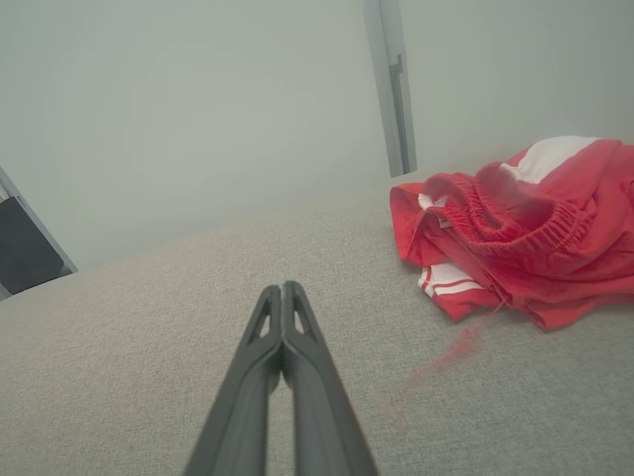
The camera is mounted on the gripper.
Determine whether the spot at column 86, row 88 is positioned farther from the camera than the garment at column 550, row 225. yes
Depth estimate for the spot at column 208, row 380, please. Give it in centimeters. 25.4 cm
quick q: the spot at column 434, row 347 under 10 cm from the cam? no
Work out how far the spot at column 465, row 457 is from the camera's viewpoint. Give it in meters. 0.184 m
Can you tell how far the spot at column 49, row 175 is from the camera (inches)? 31.4 in
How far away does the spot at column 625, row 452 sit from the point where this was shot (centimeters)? 16.9 cm
